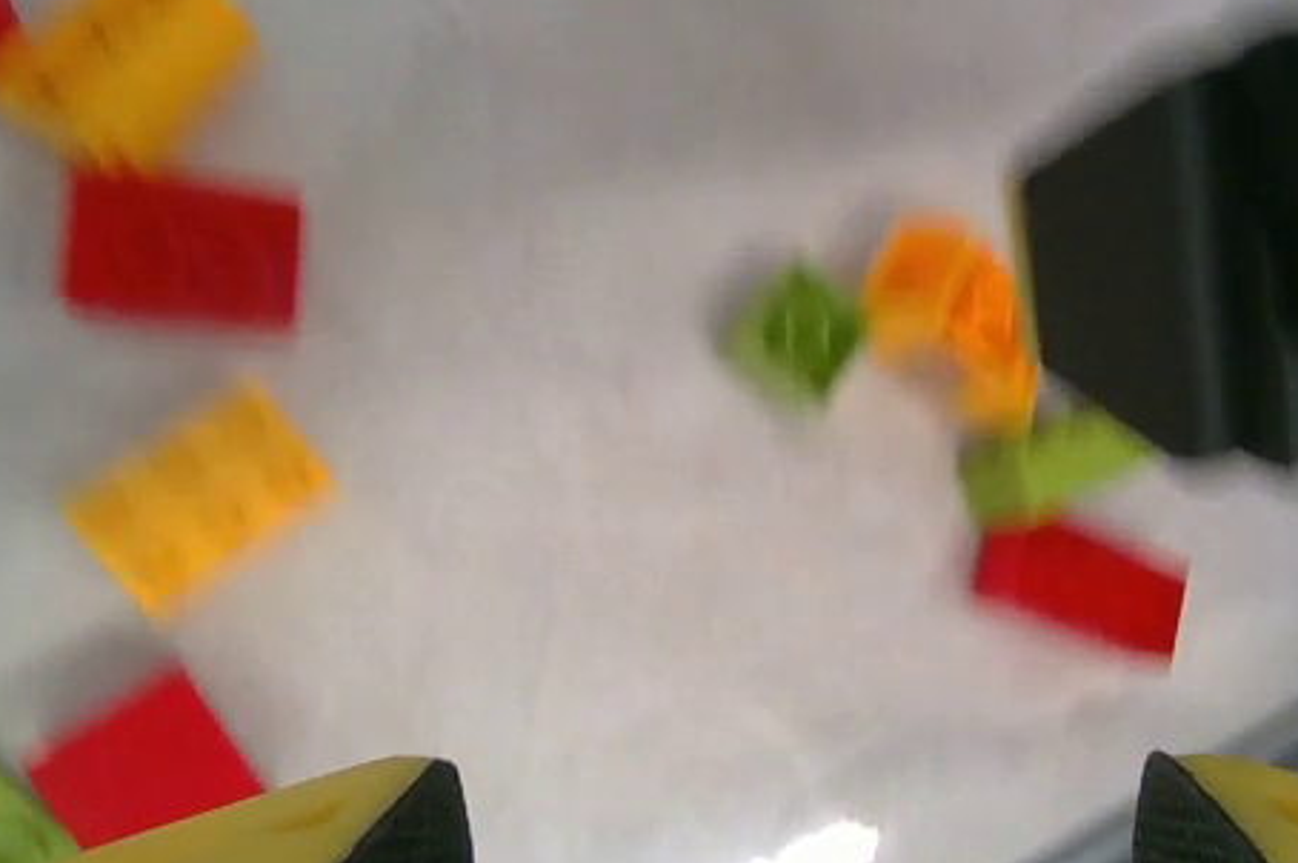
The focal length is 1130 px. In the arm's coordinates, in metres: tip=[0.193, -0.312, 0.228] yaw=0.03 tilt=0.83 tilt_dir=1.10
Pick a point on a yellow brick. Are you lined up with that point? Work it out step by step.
Yellow brick: at (127, 67)
Going straight down, the gripper lands at: (405, 728)
Offset right in the picture: about -0.074 m
Offset up in the picture: about 0.140 m
Picture right, in the arm's axes = (cos(yaw), sin(yaw)) = (cos(0.03), sin(0.03)) = (1.000, 0.030)
Picture up, in the arm's axes = (-sin(yaw), cos(yaw)) = (-0.030, 1.000)
Move = offset right * picture right + offset up * picture up = -0.074 * (1.000, 0.030) + 0.140 * (-0.030, 1.000) = (-0.078, 0.138) m
New position = tip + move = (0.193, -0.312) + (-0.078, 0.138) = (0.115, -0.174) m
Distance to move = sqrt((-0.078)^2 + 0.138^2) = 0.159 m
Lined up (within 0.02 m)? 0.159 >= 0.02, so no
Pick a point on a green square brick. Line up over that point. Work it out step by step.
Green square brick: at (1022, 481)
Going straight down, the gripper lands at: (405, 728)
Offset right in the picture: about 0.161 m
Offset up in the picture: about 0.066 m
Picture right, in the arm's axes = (cos(yaw), sin(yaw)) = (cos(0.03), sin(0.03)) = (1.000, 0.030)
Picture up, in the arm's axes = (-sin(yaw), cos(yaw)) = (-0.030, 1.000)
Move = offset right * picture right + offset up * picture up = 0.161 * (1.000, 0.030) + 0.066 * (-0.030, 1.000) = (0.159, 0.071) m
New position = tip + move = (0.193, -0.312) + (0.159, 0.071) = (0.352, -0.241) m
Distance to move = sqrt(0.159^2 + 0.071^2) = 0.174 m
Lined up before moving (within 0.02 m)? 0.174 >= 0.02, so no
